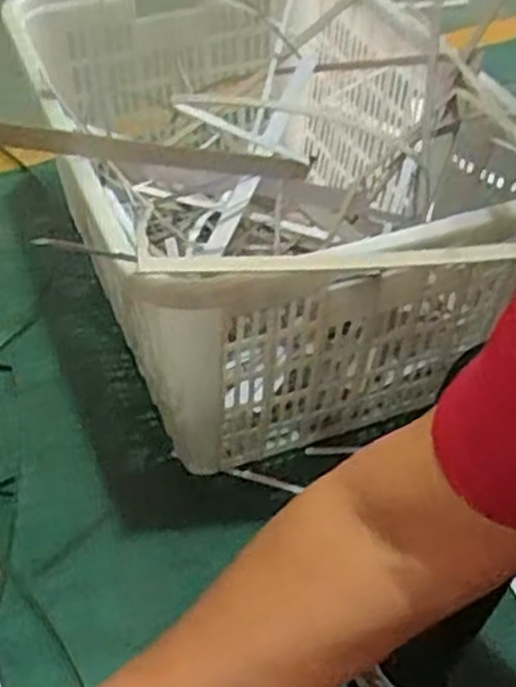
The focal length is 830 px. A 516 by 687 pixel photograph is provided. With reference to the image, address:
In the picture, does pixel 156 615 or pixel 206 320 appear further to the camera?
pixel 156 615

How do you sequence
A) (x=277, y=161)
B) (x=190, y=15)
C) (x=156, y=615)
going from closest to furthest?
(x=156, y=615)
(x=277, y=161)
(x=190, y=15)

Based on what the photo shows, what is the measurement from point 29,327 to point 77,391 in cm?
16.3

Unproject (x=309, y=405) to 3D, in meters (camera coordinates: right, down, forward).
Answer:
(0.069, 0.085, 1.127)

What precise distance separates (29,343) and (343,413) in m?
0.526

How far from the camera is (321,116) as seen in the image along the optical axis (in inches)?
53.78

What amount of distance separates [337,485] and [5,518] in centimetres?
82.4

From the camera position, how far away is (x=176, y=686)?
0.405 m

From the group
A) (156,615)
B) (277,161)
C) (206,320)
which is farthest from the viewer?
(277,161)

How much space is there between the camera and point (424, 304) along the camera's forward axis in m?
1.043

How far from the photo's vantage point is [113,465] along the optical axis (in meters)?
1.187

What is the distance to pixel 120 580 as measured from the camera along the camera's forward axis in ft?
3.478

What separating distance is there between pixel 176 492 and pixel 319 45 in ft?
2.365

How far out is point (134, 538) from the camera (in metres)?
1.107

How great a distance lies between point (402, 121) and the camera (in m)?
1.422

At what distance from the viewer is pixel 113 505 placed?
1145mm

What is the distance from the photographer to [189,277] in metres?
0.807

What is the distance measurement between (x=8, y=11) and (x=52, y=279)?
1.406 feet

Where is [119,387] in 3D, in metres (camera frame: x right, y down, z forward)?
(-0.217, 0.069, 1.287)

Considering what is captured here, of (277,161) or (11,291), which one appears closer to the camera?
(277,161)

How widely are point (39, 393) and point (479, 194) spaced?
0.708m

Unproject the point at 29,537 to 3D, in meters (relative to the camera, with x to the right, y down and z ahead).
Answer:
(-0.306, 0.261, 1.093)

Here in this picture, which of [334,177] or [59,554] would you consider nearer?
[59,554]
